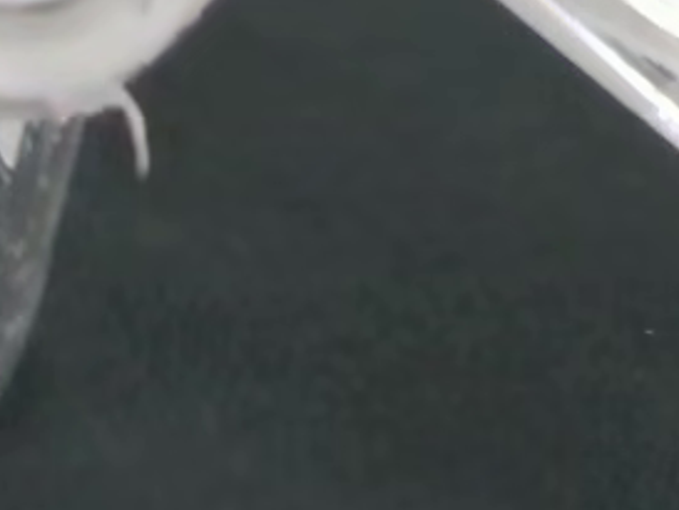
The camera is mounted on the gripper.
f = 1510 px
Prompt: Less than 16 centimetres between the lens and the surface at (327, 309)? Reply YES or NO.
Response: NO

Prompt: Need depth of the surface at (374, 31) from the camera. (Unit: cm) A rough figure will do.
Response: 29 centimetres

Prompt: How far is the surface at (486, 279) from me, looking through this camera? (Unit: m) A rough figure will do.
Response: 0.26 metres

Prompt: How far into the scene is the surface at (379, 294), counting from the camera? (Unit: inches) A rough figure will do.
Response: 10 inches

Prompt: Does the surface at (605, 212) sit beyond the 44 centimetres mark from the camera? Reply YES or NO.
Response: NO

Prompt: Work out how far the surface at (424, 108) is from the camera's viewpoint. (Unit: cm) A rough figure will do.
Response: 28 centimetres

